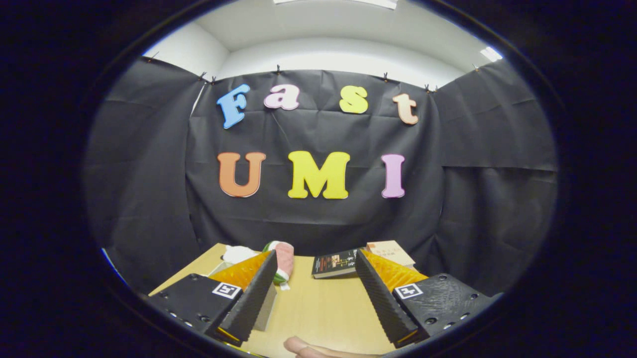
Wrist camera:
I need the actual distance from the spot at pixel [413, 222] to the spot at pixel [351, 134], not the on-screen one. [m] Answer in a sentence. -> The direct distance between the spot at pixel [413, 222] and the spot at pixel [351, 134] works out to 0.781 m.
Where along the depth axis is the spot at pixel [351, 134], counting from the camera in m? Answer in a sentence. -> Along the camera's viewing axis, the spot at pixel [351, 134] is 0.921 m out.
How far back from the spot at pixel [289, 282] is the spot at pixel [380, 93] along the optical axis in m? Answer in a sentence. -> Seen from the camera, the spot at pixel [380, 93] lies further off than the spot at pixel [289, 282] by about 0.359 m.
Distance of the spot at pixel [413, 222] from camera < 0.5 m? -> no
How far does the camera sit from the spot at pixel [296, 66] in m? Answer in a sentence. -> From the lens, the spot at pixel [296, 66] is about 0.847 m away.
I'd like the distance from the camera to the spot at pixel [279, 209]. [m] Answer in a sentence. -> The picture puts the spot at pixel [279, 209] at a depth of 0.914 m.
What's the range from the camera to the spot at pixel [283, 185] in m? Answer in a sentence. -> From the lens, the spot at pixel [283, 185] is about 0.911 m away.
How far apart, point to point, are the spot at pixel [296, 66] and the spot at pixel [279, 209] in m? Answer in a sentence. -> The distance separating the spot at pixel [296, 66] and the spot at pixel [279, 209] is roughly 1.141 m.
